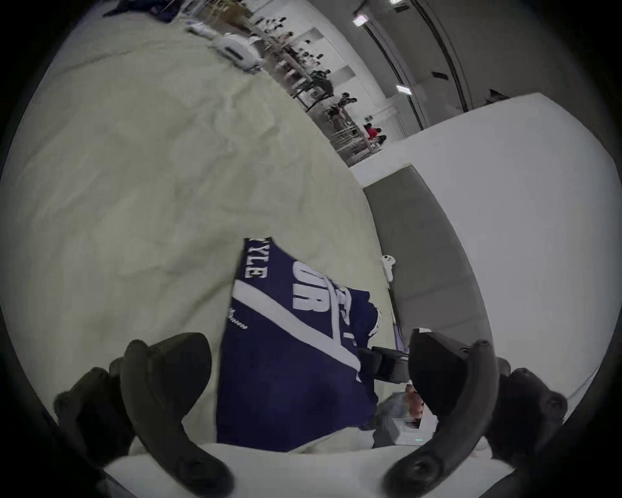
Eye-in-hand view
The surface at (x=412, y=245) sits seventy-eight centimetres from the camera.
From the camera, the surface at (x=383, y=101) is more distant than the surface at (x=341, y=240) by four hundred sixty-nine centimetres.
The nearer to the camera, of the surface at (x=314, y=264) and the surface at (x=214, y=250), is the surface at (x=214, y=250).
The real-world distance between the surface at (x=341, y=240) and the surface at (x=214, y=250) is approximately thirty-three centimetres.
